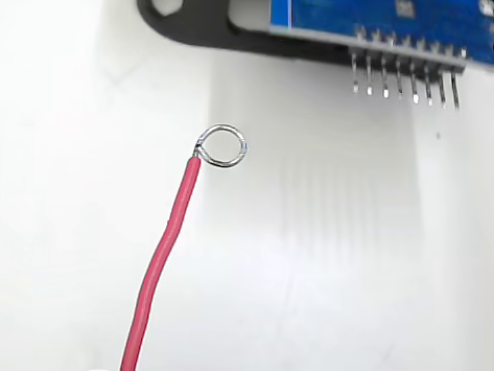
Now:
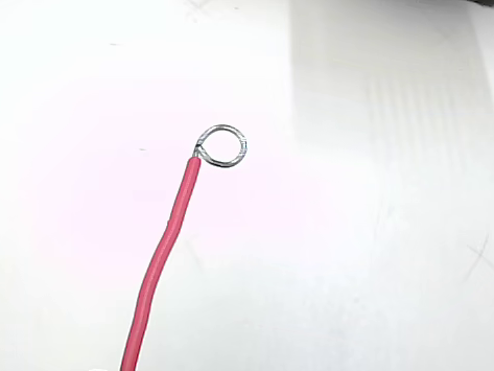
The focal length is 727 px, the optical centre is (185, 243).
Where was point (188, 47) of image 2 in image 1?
[104, 120]
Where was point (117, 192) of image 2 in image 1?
[21, 284]
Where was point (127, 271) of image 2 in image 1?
[28, 368]
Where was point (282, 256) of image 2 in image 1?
[183, 361]
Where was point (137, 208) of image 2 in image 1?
[39, 302]
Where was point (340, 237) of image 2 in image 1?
[245, 343]
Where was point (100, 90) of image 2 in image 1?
[10, 167]
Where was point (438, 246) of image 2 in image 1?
[348, 353]
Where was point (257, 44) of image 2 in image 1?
[177, 119]
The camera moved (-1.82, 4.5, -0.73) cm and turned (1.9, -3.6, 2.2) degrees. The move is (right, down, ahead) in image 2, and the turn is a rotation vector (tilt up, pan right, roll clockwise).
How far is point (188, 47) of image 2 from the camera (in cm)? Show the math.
Same point in image 1: (104, 120)
Lens distortion: too large to triangulate
Depth ≈ 30.3 cm
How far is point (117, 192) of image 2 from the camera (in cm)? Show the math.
Same point in image 1: (21, 284)
Lens distortion: too large to triangulate
Depth ≈ 27.3 cm
